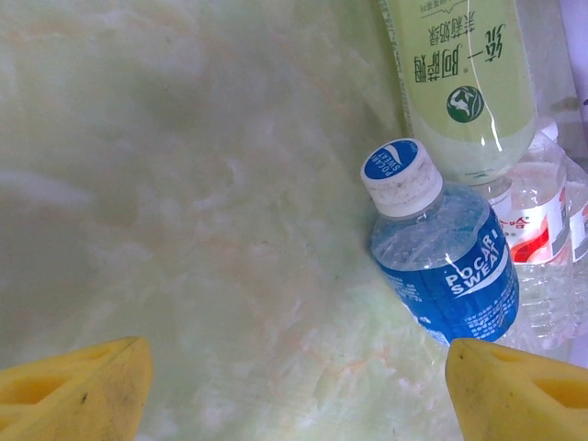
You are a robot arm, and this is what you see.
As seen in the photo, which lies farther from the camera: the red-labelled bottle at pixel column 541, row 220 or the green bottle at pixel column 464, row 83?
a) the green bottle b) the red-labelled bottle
b
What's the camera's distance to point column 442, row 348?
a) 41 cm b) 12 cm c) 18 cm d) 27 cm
d
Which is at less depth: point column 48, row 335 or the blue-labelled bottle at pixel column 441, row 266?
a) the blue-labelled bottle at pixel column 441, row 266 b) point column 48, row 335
b
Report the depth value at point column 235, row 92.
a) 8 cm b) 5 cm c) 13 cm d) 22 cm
c
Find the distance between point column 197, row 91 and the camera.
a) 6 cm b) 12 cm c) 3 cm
b
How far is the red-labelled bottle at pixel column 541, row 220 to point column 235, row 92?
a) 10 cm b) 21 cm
b
